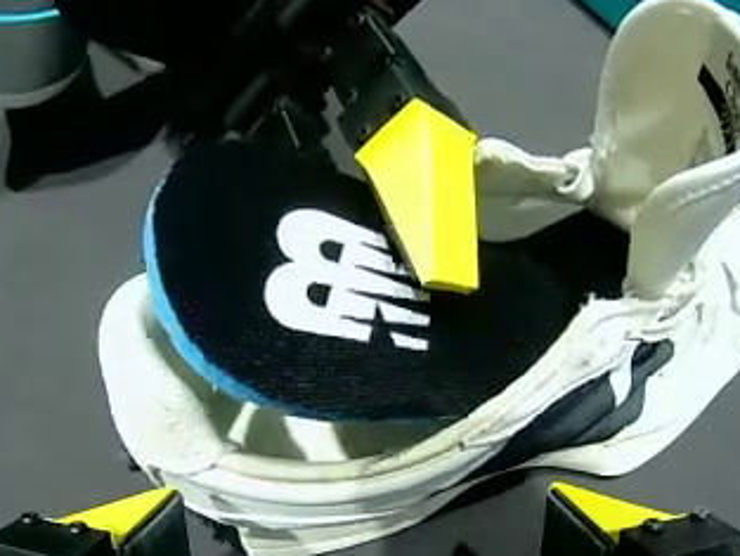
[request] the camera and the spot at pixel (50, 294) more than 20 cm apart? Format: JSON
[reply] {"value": true}
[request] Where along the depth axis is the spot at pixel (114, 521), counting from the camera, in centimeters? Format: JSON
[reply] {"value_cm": 8.3}
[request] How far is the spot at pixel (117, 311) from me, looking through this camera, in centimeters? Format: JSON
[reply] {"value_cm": 9.8}
